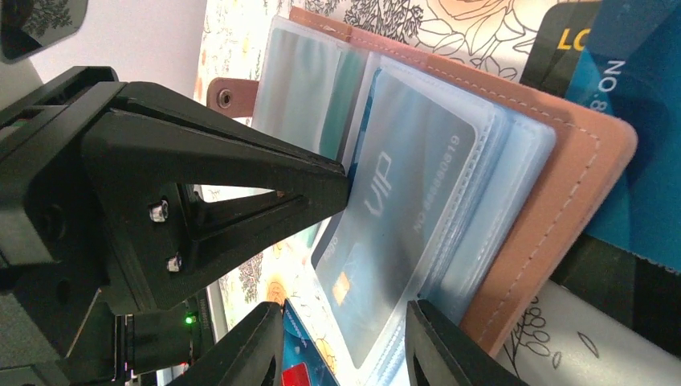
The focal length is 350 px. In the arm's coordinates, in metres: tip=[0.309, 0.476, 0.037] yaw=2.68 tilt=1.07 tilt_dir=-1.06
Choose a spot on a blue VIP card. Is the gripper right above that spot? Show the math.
Blue VIP card: pixel (625, 84)
Spot straight below the gripper: (386, 311)
Error right in the image ≈ 0.058 m
Error up in the image ≈ 0.051 m
Image right, in the arm's axes = (cos(yaw), sin(yaw)) = (cos(2.68), sin(2.68)) = (-0.895, 0.445)
Image up, in the arm's axes = (-sin(yaw), cos(yaw)) = (-0.445, -0.895)
Move = error right × image right + error up × image up = 0.058 × (-0.895, 0.445) + 0.051 × (-0.445, -0.895) = (-0.075, -0.020) m
New position = tip + move = (0.309, 0.476) + (-0.075, -0.020) = (0.234, 0.456) m
Length of the move = √((-0.075)² + (-0.020)²) = 0.078 m
Lined up (within 0.02 m)? 0.078 ≥ 0.02, so no
